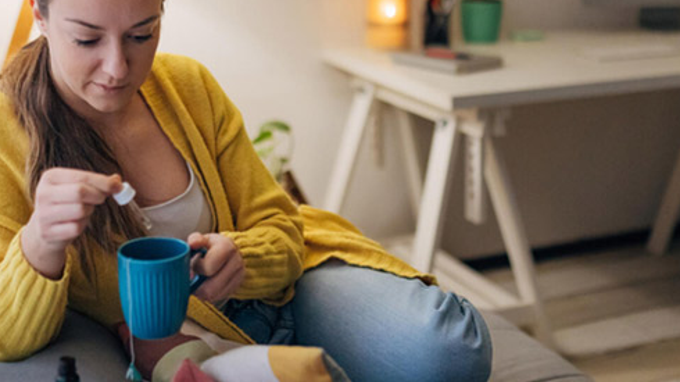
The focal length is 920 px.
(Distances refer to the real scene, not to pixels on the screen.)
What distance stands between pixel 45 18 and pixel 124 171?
0.23 metres

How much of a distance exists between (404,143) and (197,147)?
117 cm

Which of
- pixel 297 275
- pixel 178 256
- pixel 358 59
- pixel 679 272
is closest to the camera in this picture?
pixel 178 256

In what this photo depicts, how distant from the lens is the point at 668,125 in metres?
2.86

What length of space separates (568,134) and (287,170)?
3.09ft

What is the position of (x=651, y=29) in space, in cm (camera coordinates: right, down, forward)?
(89, -46, 263)

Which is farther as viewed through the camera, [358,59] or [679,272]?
[679,272]

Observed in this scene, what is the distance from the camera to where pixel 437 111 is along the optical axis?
6.54ft

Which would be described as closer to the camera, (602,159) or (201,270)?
(201,270)

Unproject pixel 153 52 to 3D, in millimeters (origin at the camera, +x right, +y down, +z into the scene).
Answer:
(-227, -169, 1122)

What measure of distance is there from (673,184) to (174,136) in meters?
1.90

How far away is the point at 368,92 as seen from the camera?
223cm

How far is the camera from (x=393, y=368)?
1177 mm

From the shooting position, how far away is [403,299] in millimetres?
1226

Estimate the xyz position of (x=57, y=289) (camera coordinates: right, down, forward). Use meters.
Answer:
(-0.32, 0.11, 1.05)

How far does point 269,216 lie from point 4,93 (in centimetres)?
41

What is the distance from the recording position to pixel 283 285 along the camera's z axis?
130cm

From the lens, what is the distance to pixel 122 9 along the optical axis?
1.06 metres

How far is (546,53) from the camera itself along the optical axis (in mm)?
2261

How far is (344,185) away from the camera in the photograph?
2303 mm

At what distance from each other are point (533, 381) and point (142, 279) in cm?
71

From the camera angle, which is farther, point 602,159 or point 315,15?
point 602,159

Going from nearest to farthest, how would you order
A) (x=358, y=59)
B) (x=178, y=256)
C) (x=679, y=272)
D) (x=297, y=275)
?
(x=178, y=256), (x=297, y=275), (x=358, y=59), (x=679, y=272)
